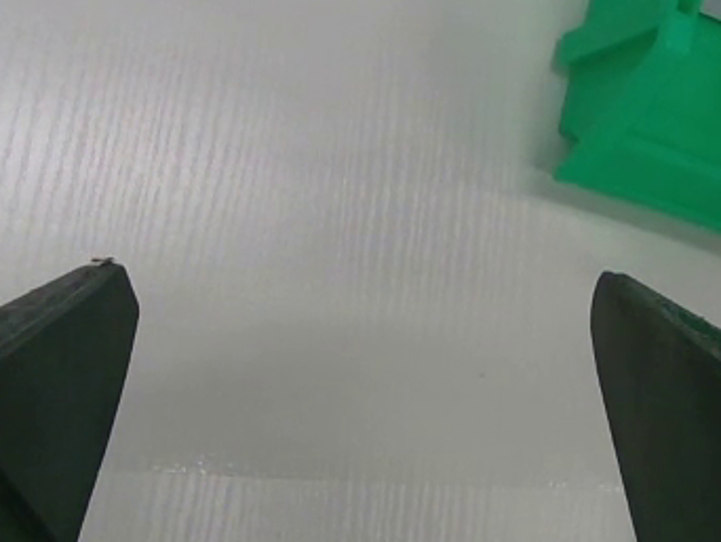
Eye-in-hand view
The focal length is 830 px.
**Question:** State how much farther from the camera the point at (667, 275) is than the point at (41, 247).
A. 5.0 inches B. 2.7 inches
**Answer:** B. 2.7 inches

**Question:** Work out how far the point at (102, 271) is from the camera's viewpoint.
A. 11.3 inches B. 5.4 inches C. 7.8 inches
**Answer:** B. 5.4 inches

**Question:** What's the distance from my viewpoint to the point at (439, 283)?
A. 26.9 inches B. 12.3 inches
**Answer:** B. 12.3 inches

